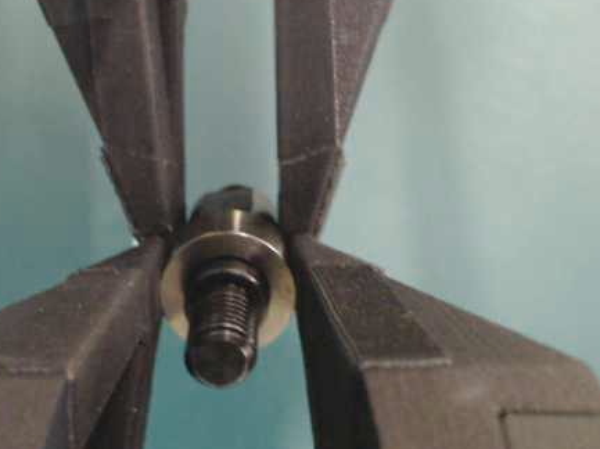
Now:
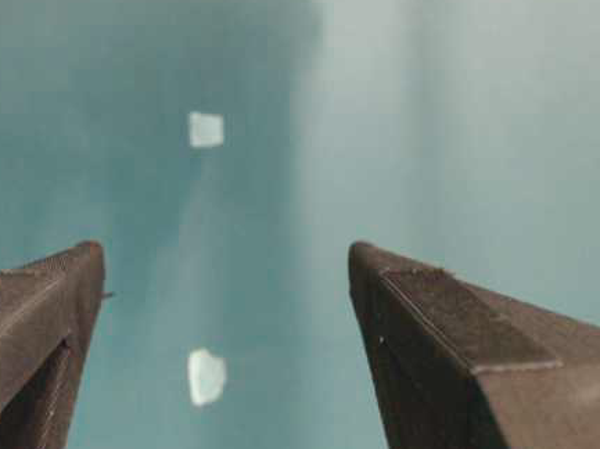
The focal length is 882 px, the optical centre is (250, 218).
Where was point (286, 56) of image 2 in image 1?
out of view
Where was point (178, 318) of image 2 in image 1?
out of view
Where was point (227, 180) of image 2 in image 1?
out of view
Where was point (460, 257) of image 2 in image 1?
out of view
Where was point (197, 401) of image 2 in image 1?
out of view
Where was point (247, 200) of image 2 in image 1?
out of view
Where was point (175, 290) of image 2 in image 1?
out of view
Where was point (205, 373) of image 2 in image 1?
out of view
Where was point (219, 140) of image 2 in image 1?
out of view
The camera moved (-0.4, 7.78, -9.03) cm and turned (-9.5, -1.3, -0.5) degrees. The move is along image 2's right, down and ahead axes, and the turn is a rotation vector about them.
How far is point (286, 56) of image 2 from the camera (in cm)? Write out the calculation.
In image 1: out of view, so can't triangulate
Depth by eye ≈ 30.2 cm
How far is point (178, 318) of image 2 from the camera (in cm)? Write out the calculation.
In image 1: out of view, so can't triangulate
Depth by eye ≈ 27.6 cm
